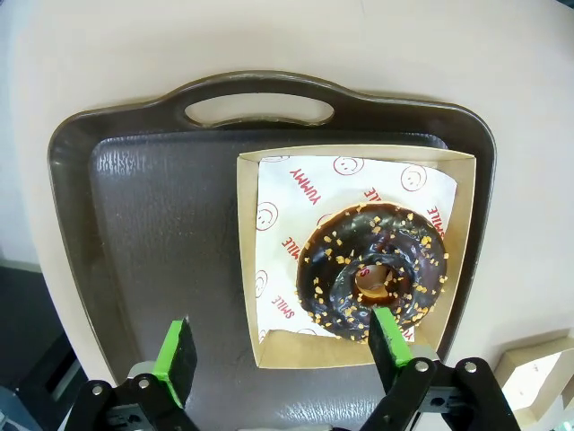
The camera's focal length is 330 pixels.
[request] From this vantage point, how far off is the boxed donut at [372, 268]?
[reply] 190 millimeters.
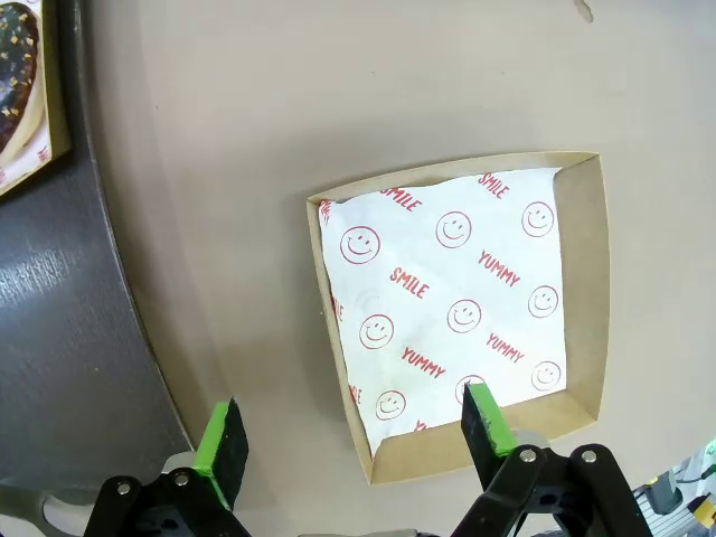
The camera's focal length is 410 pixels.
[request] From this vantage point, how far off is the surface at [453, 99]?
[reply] 174 millimeters.
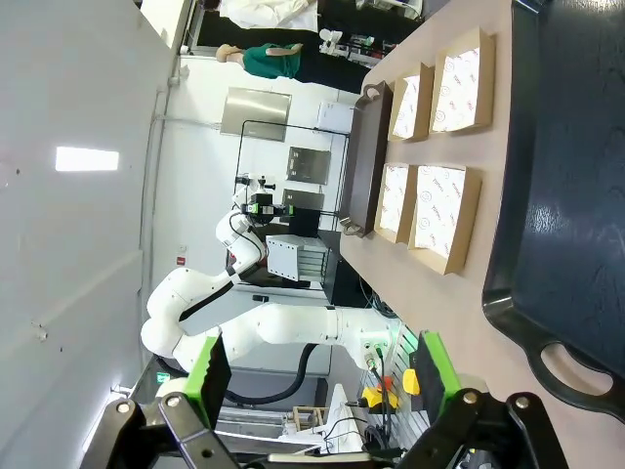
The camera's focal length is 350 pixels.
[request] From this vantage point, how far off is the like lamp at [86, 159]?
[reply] 2473 millimeters.
